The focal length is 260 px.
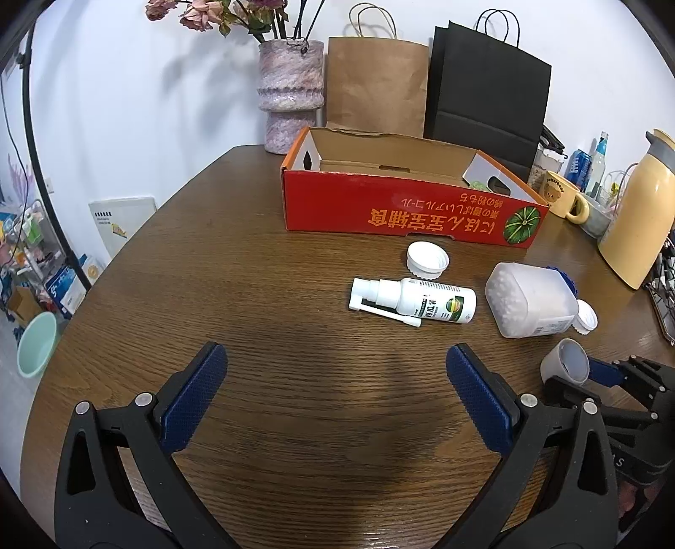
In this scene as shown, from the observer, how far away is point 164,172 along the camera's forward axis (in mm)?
611

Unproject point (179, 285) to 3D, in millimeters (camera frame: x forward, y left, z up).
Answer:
(206, 142, -16)

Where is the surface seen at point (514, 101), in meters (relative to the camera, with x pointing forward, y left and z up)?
(0.344, -0.355, 0.331)

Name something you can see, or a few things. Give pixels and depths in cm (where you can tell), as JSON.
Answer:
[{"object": "vase", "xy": [291, 93], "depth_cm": 38.2}, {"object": "red cardboard box", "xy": [404, 202], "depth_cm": 24.7}, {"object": "cream jug", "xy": [633, 210]}, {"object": "yellow mug", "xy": [561, 196]}]

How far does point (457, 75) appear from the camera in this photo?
1.119 feet

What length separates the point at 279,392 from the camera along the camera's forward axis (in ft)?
0.476

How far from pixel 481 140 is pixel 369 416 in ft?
1.693

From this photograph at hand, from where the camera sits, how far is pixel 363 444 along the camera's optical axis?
4.84 inches

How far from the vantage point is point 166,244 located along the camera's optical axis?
249 mm

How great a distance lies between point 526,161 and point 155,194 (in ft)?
3.339

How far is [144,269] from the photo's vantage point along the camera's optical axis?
0.217m

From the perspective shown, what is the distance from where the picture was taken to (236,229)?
0.273 m

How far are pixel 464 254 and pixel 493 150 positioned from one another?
32.6cm

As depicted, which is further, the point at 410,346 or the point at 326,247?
the point at 326,247

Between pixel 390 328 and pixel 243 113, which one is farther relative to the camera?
pixel 243 113

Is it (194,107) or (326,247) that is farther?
(194,107)

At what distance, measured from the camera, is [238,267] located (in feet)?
0.746

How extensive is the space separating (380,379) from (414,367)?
1.03 inches
